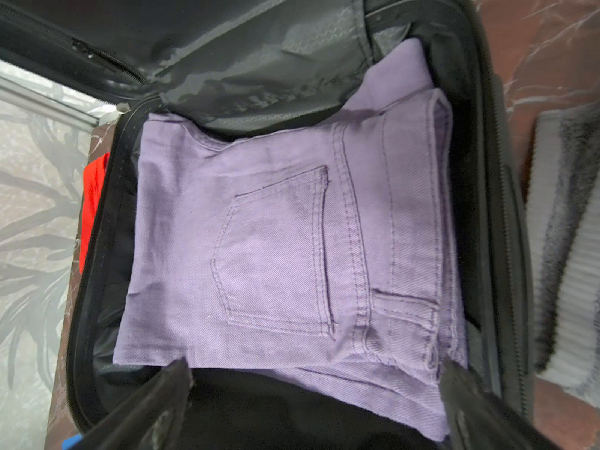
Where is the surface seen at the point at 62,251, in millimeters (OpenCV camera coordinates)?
(-539, 56, 598)

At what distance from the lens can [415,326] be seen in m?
0.141

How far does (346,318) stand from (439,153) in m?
0.127

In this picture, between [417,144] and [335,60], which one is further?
[335,60]

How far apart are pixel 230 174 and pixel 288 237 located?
0.366ft

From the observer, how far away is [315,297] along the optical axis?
206 millimetres

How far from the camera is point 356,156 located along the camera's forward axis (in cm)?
18.2

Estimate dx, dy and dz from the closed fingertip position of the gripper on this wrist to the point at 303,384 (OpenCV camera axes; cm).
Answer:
(0.0, 8.1, 13.0)

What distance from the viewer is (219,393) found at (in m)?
0.275

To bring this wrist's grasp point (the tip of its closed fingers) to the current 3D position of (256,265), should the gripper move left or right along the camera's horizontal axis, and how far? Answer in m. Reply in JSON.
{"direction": "left", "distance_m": 0.043}

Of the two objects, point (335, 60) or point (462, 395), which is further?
point (335, 60)

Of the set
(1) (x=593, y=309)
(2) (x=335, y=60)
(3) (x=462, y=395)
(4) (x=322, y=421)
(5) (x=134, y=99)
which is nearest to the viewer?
(3) (x=462, y=395)

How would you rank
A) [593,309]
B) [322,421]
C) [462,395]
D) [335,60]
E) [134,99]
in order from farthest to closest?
[134,99], [322,421], [335,60], [593,309], [462,395]

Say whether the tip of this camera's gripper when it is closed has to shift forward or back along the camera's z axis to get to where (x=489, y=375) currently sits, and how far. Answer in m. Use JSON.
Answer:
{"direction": "forward", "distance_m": 0.021}

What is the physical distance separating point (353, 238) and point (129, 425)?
0.156 m

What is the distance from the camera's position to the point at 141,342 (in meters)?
0.270

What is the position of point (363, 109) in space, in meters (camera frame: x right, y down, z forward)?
(0.053, -0.090, 0.209)

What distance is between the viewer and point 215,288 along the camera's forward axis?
0.266 meters

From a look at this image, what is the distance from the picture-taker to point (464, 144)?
14.8cm

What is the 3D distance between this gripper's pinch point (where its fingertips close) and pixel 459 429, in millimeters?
52

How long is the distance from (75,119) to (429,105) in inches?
29.78

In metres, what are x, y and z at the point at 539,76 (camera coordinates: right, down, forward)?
(0.196, -0.114, 0.200)

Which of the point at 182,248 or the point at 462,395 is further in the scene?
the point at 182,248

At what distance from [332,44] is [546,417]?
29.6 cm

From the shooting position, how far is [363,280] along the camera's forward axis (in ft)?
0.615

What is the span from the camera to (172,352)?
0.885 feet

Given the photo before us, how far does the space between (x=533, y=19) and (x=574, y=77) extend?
0.196 ft
